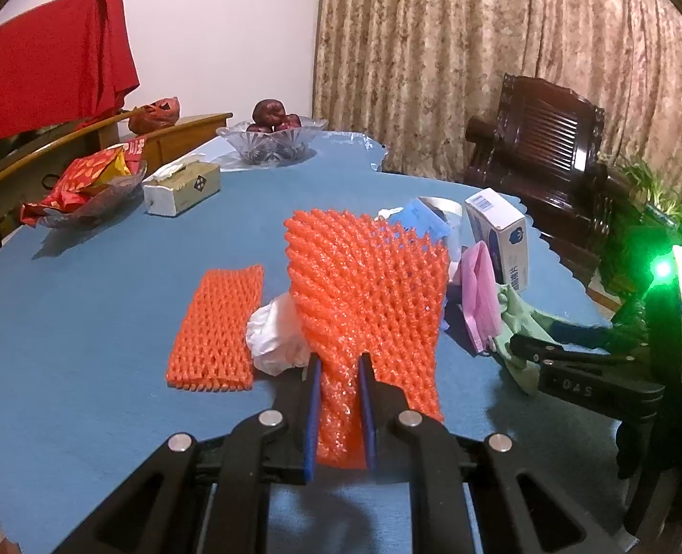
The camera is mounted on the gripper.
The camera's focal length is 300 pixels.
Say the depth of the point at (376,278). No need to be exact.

16 centimetres

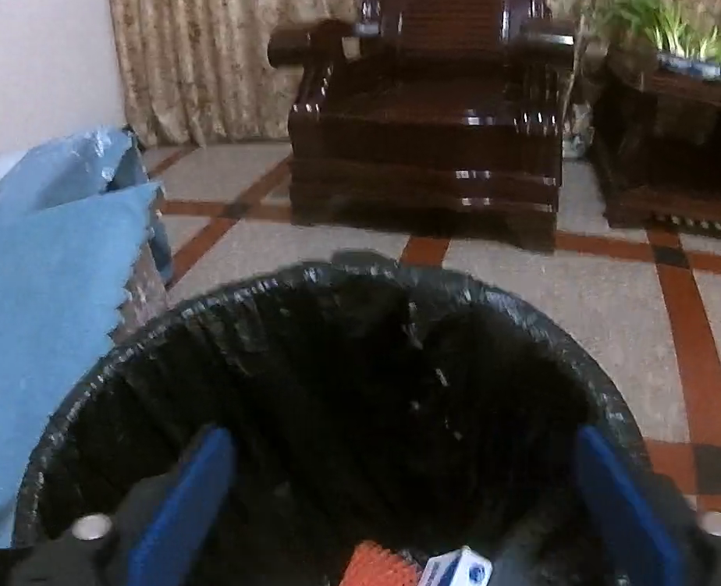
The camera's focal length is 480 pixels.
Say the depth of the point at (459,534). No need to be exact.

36 centimetres

